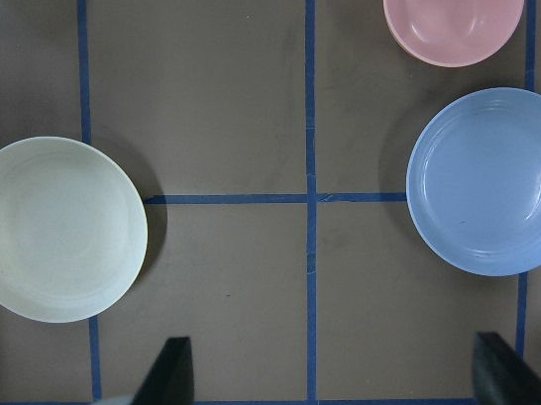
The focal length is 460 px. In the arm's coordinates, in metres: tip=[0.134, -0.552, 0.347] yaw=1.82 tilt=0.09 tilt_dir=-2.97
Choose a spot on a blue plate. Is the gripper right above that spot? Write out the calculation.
Blue plate: pixel (500, 180)
Spot straight below the gripper: (305, 224)
Gap right in the picture ~ 0.217 m
Gap up in the picture ~ 0.044 m
Picture right, in the arm's axes = (cos(yaw), sin(yaw)) = (cos(1.82), sin(1.82)) = (-0.247, 0.969)
Picture up, in the arm's axes = (-sin(yaw), cos(yaw)) = (-0.969, -0.247)
Move = gap right * picture right + gap up * picture up = 0.217 * (-0.247, 0.969) + 0.044 * (-0.969, -0.247) = (-0.096, 0.199) m
New position = tip + move = (0.134, -0.552) + (-0.096, 0.199) = (0.038, -0.353) m
Distance to move = sqrt((-0.096)**2 + 0.199**2) = 0.221 m
Lined up (within 0.02 m)? 0.221 >= 0.02, so no
